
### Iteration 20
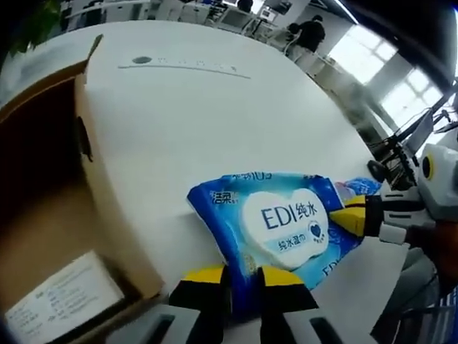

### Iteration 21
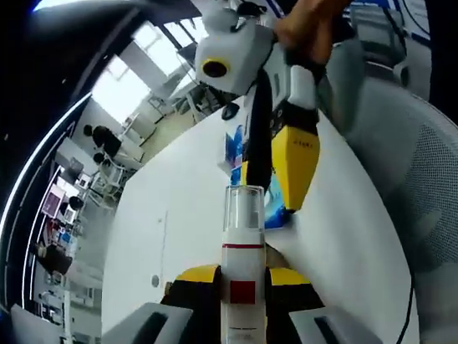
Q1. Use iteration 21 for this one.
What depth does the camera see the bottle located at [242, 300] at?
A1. 86 mm.

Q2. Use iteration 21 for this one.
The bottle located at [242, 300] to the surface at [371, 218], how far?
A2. 263 mm.

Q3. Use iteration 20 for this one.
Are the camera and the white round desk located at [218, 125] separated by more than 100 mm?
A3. Yes.

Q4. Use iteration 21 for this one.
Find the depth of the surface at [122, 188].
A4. 2705 mm.

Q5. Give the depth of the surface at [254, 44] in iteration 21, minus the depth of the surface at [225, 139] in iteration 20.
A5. -107 mm.

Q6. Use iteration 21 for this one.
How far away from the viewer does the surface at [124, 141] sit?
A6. 3138 mm.

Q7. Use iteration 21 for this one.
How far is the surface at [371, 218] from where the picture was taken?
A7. 214 mm.

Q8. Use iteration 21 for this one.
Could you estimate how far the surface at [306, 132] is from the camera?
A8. 99 mm.

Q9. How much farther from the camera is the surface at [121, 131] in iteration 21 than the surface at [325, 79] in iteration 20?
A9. 736 mm.

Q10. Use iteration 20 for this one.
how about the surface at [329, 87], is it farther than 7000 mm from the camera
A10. No.

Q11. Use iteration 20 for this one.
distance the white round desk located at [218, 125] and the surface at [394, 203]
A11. 253 mm.

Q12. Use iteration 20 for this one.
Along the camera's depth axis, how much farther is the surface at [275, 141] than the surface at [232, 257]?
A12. 166 mm.

